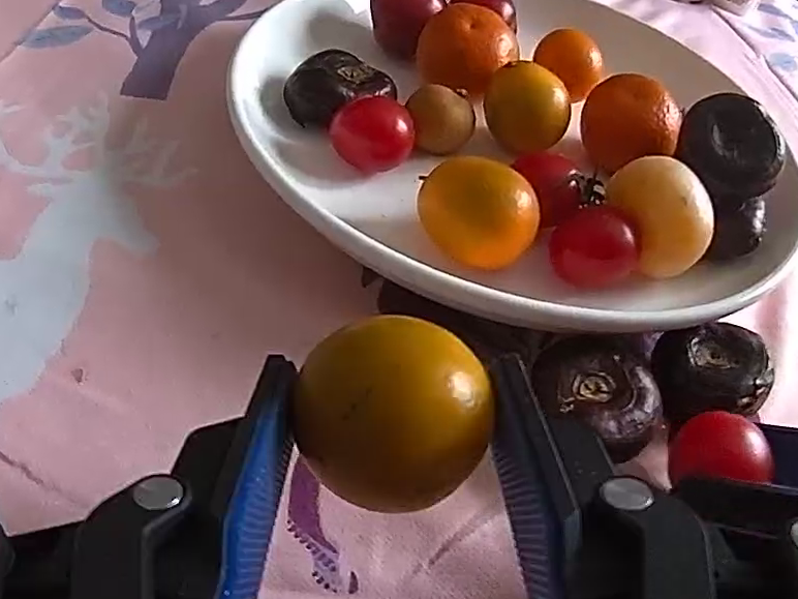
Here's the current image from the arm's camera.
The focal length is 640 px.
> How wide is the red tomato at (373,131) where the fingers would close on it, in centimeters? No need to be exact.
3cm wide.
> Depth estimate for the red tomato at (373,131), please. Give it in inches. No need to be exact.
That's 9in.
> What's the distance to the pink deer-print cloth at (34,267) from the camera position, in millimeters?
Roughly 192mm from the viewpoint.
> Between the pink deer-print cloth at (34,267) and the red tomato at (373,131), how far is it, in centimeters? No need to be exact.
13cm or so.
